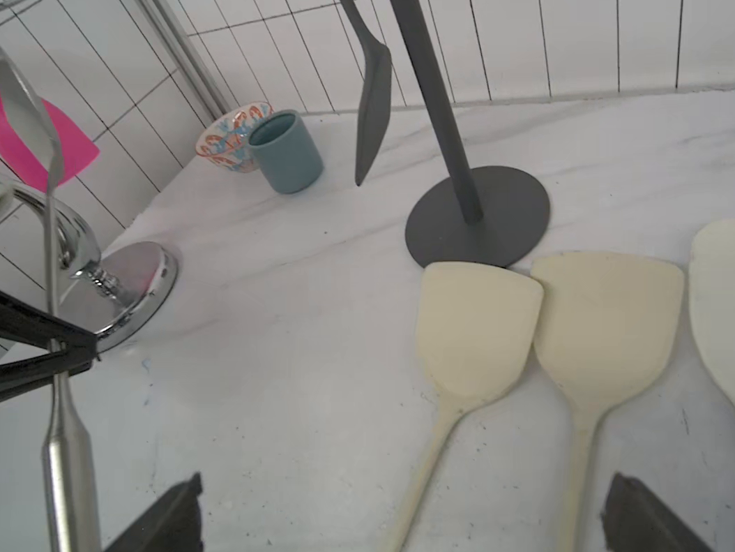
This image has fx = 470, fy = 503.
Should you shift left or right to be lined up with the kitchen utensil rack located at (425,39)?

right

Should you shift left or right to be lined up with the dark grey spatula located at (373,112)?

left

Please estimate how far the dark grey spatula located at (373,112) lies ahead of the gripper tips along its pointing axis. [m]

0.309 metres

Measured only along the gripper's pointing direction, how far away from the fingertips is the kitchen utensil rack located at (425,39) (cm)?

29.8 centimetres

